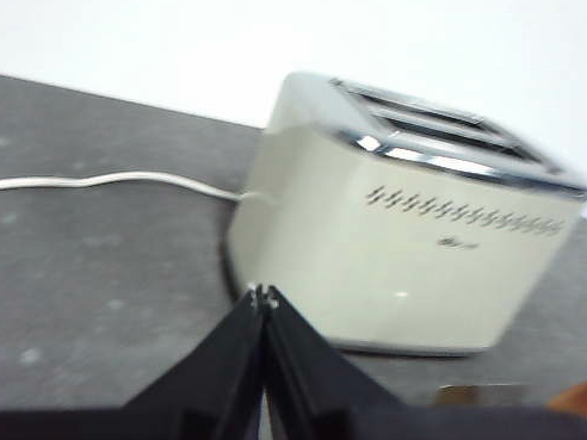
Question: width of the toaster? [inches] Roughly is fine. Answer in JSON.
Answer: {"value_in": 10}

Question: How far back from the lens is the toaster? [inches] Roughly is fine. Answer in JSON.
Answer: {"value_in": 14}

